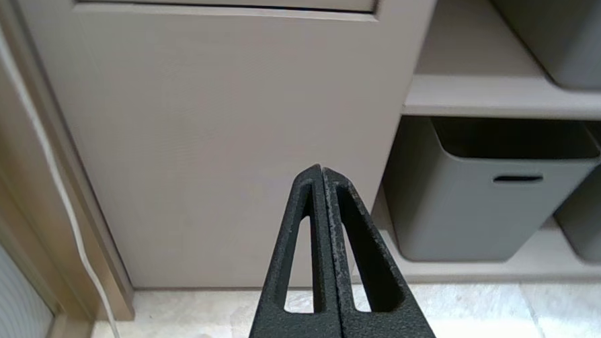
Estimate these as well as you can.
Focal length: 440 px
Any idea how far point (177, 244) is from point (485, 170)?
a. 49.8 centimetres
b. 13.7 centimetres
c. 7.2 centimetres
d. 26.1 centimetres
Answer: a. 49.8 centimetres
More than 30 centimetres between the camera and point (127, 241)?
a. No
b. Yes
Answer: b. Yes
If I'm looking through this camera, how far away is point (485, 170)?
a. 336.0 centimetres
b. 196.3 centimetres
c. 67.0 centimetres
d. 114.7 centimetres
Answer: c. 67.0 centimetres
From where this photo was taken, how far away is point (232, 35)?
a. 21.6 centimetres
b. 45.7 centimetres
c. 96.4 centimetres
d. 10.2 centimetres
Answer: b. 45.7 centimetres
Tell me how much more distant point (99, 257) is than point (150, 52).
a. 38.7 centimetres
b. 10.1 centimetres
c. 19.8 centimetres
d. 75.5 centimetres
Answer: c. 19.8 centimetres
Give me the depth of point (177, 244).
a. 49.7 centimetres
b. 72.1 centimetres
c. 34.2 centimetres
d. 104.6 centimetres
Answer: b. 72.1 centimetres
How far back from the lens is point (204, 267)?
a. 16.5 centimetres
b. 77.5 centimetres
c. 35.8 centimetres
Answer: b. 77.5 centimetres
